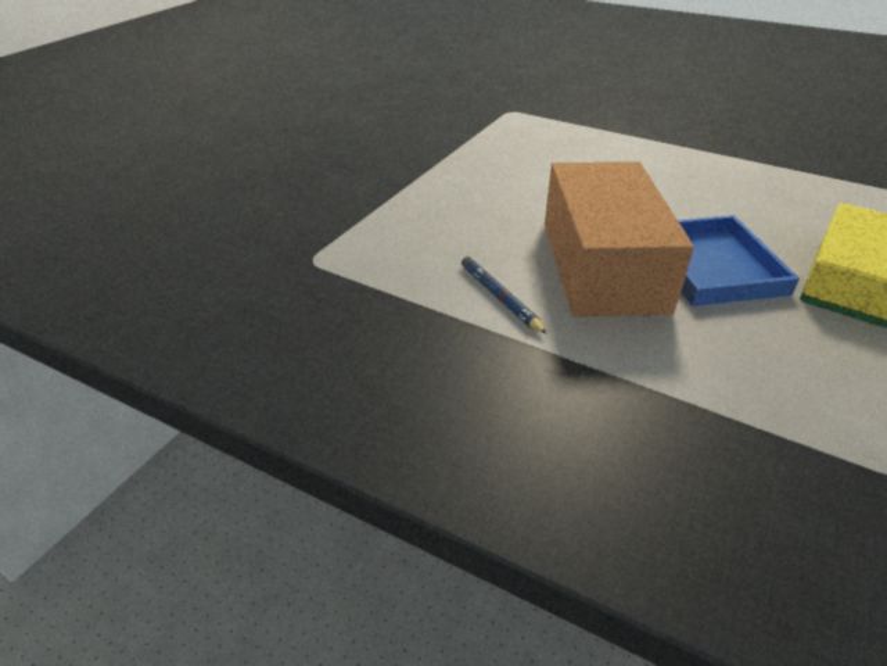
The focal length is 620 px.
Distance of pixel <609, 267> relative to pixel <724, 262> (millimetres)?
140
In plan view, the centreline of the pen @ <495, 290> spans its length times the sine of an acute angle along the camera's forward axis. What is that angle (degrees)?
59
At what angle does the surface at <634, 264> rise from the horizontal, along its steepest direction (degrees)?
90
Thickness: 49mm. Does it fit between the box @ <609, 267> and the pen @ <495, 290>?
Nope.
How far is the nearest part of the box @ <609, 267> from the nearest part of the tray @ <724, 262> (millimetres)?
5
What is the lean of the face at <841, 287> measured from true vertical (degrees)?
0
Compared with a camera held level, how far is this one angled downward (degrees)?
40
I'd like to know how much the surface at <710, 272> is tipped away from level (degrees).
0
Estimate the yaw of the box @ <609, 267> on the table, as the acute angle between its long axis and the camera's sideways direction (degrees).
88
